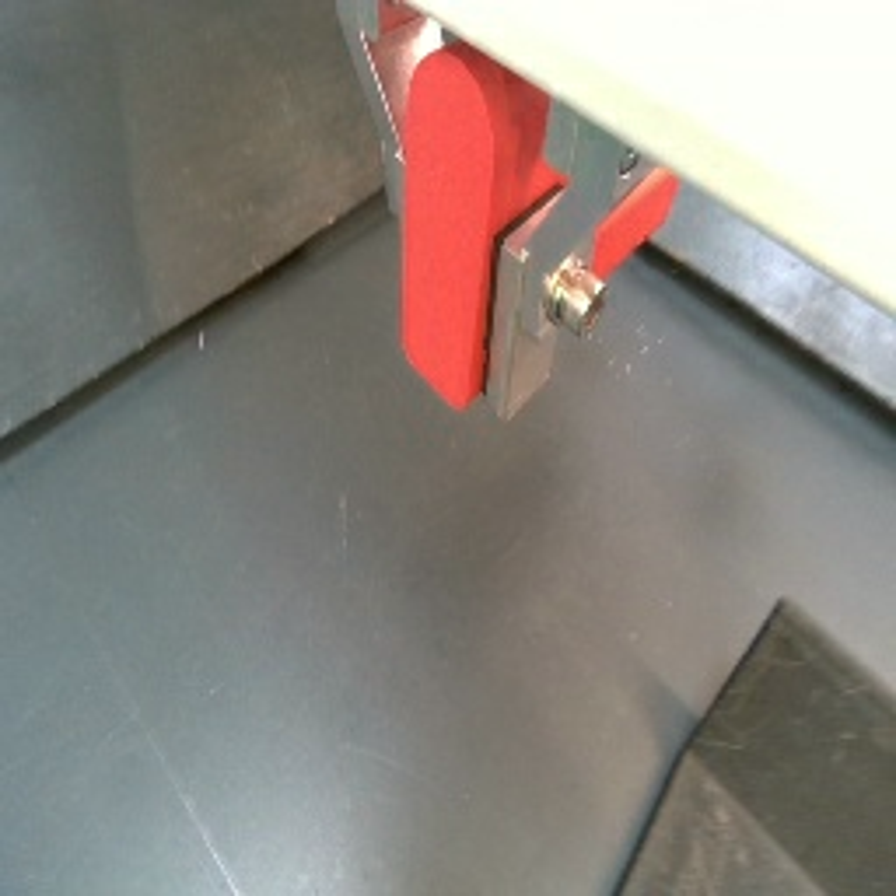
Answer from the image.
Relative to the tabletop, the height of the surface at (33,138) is 0.054 meters.
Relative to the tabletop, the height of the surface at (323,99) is 0.036 meters.
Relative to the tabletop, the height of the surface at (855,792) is 0.023 meters.
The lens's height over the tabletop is 0.160 meters.
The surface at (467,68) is 0.114 meters above the tabletop.
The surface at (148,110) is 0.051 meters above the tabletop.
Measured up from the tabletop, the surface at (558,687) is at 0.000 meters.
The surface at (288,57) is 0.049 meters above the tabletop.
